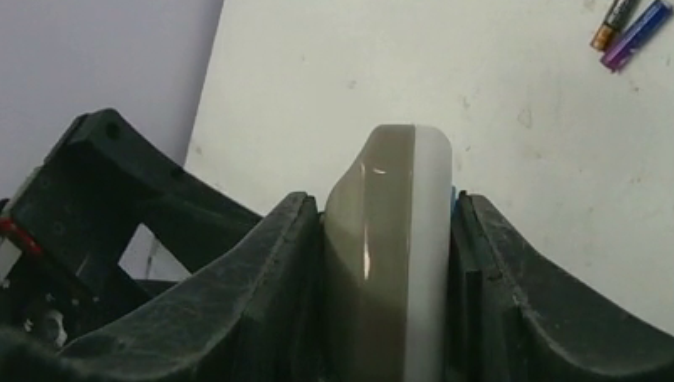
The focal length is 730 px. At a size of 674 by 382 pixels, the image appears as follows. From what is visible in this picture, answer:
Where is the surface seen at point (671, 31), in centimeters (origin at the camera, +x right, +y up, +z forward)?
(16.5, 7.8, 34.0)

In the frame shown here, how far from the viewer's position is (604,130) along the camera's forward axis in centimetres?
36.8

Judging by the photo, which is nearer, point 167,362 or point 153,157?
point 167,362

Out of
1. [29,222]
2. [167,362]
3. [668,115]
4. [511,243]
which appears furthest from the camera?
[668,115]

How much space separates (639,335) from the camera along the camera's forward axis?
0.08m

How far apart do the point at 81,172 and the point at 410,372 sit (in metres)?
0.22

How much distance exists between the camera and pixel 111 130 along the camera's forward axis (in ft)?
1.00

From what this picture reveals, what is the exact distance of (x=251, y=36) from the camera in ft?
2.40

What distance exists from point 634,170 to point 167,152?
0.58 metres

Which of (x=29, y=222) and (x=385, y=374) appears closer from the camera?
(x=385, y=374)

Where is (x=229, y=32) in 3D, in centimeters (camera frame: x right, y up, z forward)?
(-11.2, 16.8, 77.2)

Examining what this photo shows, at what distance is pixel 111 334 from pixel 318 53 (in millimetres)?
550

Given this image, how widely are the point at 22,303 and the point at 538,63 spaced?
0.942ft

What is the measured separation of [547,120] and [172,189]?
210mm

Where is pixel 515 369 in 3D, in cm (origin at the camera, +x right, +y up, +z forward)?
(2.0, -2.0, 8.4)

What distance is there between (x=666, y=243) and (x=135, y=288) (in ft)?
0.79

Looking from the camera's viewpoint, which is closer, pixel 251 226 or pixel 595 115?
pixel 251 226

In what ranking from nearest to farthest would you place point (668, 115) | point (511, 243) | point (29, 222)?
point (511, 243) → point (29, 222) → point (668, 115)

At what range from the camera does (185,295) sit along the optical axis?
95 mm

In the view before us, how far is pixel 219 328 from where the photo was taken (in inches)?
3.22

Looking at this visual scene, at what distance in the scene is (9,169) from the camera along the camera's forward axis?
74.8 cm

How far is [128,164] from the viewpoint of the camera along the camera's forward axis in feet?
1.00

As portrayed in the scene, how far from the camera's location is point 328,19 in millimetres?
609
